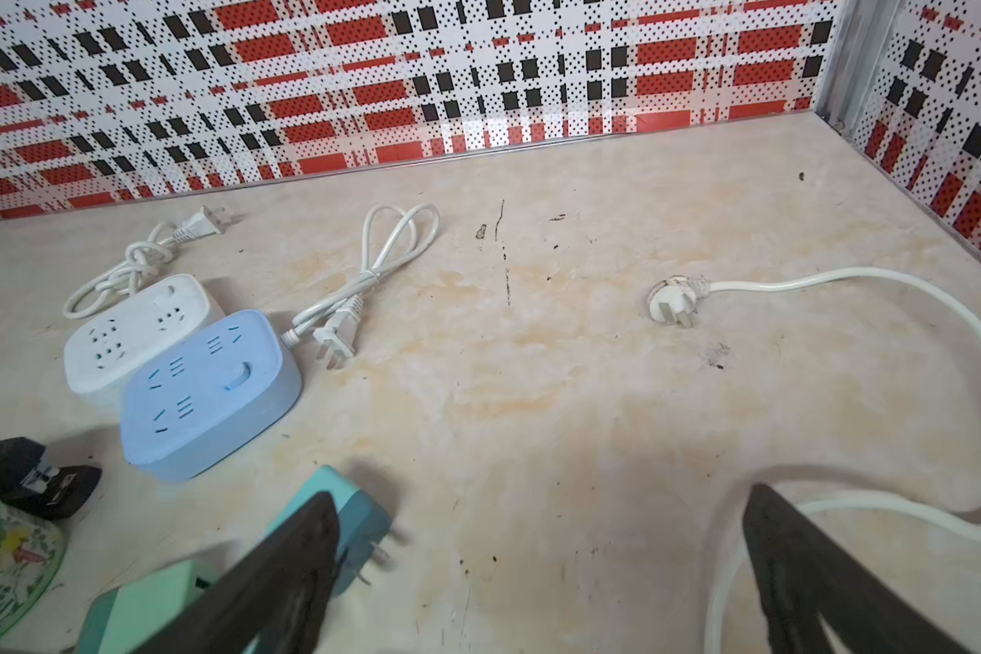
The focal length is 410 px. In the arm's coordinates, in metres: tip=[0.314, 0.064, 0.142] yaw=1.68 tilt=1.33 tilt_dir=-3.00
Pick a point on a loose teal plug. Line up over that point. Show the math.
Loose teal plug: at (355, 520)
Going straight down, the gripper lands at: (573, 645)
Offset right in the picture ~ -0.104 m
Offset up in the picture ~ 0.044 m
Picture right, in the arm's axes = (cos(yaw), sin(yaw)) = (cos(1.68), sin(1.68)) = (-0.109, 0.994)
Picture up, in the arm's axes = (-sin(yaw), cos(yaw)) = (-0.994, -0.109)
Move = offset right * picture right + offset up * picture up = -0.104 * (-0.109, 0.994) + 0.044 * (-0.994, -0.109) = (-0.032, -0.108) m
New position = tip + move = (0.314, 0.064) + (-0.032, -0.108) = (0.282, -0.044) m
Distance to move = sqrt((-0.032)**2 + (-0.108)**2) = 0.113 m
Lined up to begin with (within 0.02 m)? 0.113 >= 0.02, so no
